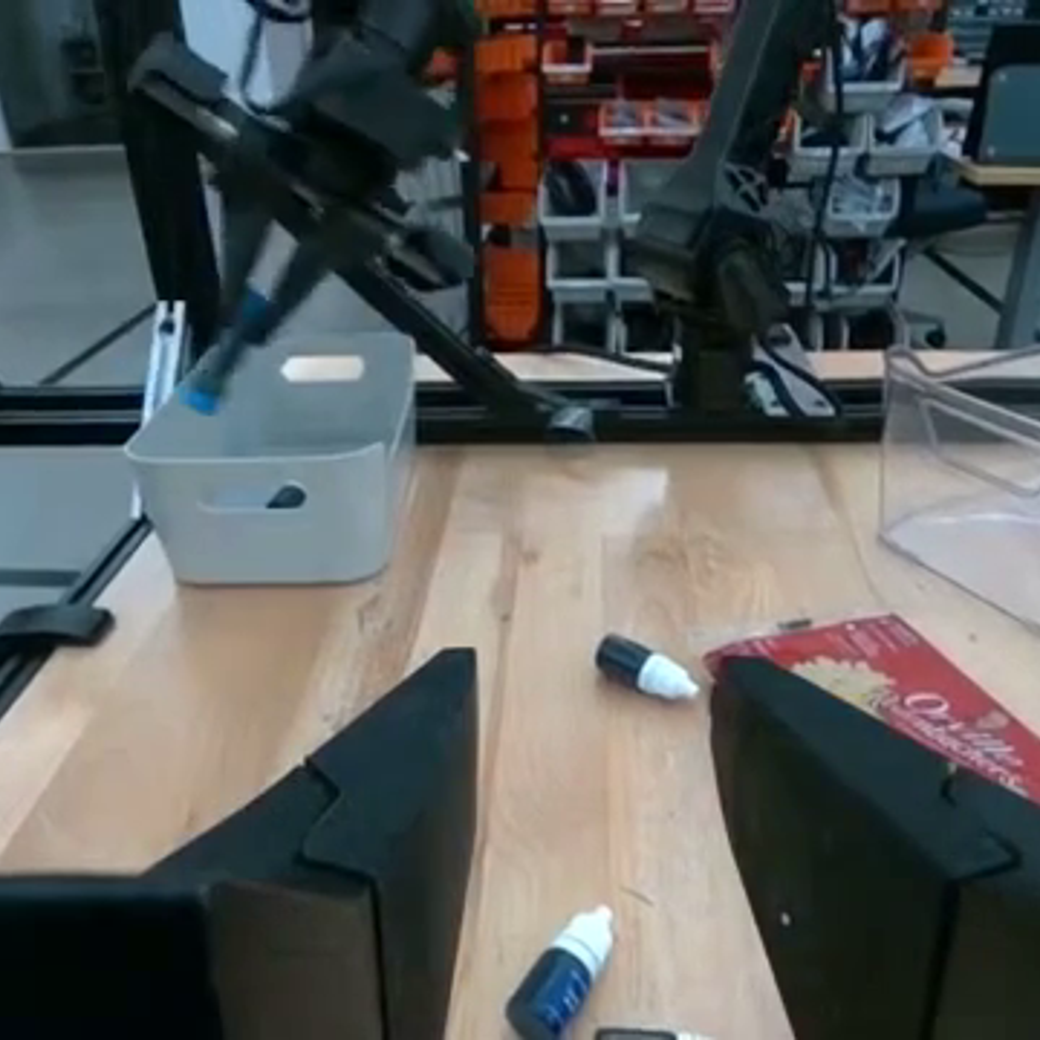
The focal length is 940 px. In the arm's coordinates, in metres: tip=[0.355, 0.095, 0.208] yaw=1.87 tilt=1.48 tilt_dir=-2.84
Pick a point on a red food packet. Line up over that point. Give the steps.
Red food packet: pixel (865, 660)
Going straight down, the gripper lands: below the picture
Gap right in the picture: about 0.140 m
Gap up in the picture: about 0.261 m
Picture right, in the arm's axes = (cos(yaw), sin(yaw)) = (cos(1.87), sin(1.87)) = (-0.295, 0.956)
Picture up, in the arm's axes = (-sin(yaw), cos(yaw)) = (-0.956, -0.295)
Move = gap right * picture right + gap up * picture up = 0.140 * (-0.295, 0.956) + 0.261 * (-0.956, -0.295) = (-0.291, 0.057) m
Target = tip + move = (0.355, 0.095) + (-0.291, 0.057) = (0.064, 0.152) m
Distance to move = sqrt((-0.291)^2 + 0.057^2) = 0.297 m
Lined up before moving (within 0.02 m)? 0.297 >= 0.02, so no
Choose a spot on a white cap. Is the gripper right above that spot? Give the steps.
White cap: pixel (585, 937)
Going straight down, the gripper lands: below the picture
Gap right in the picture: about 0.003 m
Gap up in the picture: about 0.122 m
Picture right, in the arm's axes = (cos(yaw), sin(yaw)) = (cos(1.87), sin(1.87)) = (-0.295, 0.956)
Picture up, in the arm's axes = (-sin(yaw), cos(yaw)) = (-0.956, -0.295)
Move = gap right * picture right + gap up * picture up = 0.003 * (-0.295, 0.956) + 0.122 * (-0.956, -0.295) = (-0.118, -0.033) m
Target = tip + move = (0.355, 0.095) + (-0.118, -0.033) = (0.237, 0.062) m
Distance to move = sqrt((-0.118)^2 + (-0.033)^2) = 0.123 m
Lined up (within 0.02 m)? 0.123 >= 0.02, so no
